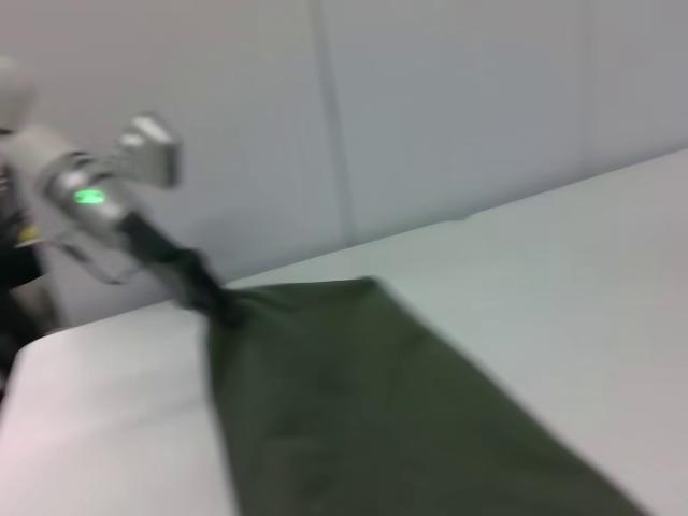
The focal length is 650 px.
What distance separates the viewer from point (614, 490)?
408 mm

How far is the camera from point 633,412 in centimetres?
47.3

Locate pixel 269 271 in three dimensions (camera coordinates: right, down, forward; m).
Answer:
(-0.110, 0.015, 0.884)

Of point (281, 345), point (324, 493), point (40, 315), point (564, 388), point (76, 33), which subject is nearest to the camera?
point (324, 493)

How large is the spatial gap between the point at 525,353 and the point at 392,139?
1.372 ft

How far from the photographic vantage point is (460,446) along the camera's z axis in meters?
0.47

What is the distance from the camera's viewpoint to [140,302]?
0.87 m

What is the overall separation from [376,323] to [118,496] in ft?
0.94

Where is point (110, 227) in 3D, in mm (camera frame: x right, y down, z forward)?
(-212, -29, 578)

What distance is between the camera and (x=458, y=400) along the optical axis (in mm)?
520

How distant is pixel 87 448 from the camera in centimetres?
56.6

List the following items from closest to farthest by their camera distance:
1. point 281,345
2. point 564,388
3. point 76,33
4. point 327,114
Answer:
point 564,388 → point 281,345 → point 76,33 → point 327,114

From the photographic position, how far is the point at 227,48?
792 mm

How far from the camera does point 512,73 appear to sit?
91.0cm

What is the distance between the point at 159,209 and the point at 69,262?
133mm

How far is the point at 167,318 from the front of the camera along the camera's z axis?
0.80 meters

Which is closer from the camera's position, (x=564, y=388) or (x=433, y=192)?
(x=564, y=388)

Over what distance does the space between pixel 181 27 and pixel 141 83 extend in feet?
0.27

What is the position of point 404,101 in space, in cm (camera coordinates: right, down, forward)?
(7.4, -21.5, 88.2)

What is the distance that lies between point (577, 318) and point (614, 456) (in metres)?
0.20

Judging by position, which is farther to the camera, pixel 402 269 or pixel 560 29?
pixel 560 29

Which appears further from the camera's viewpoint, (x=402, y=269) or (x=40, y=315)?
(x=40, y=315)

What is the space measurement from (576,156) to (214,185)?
0.54 meters
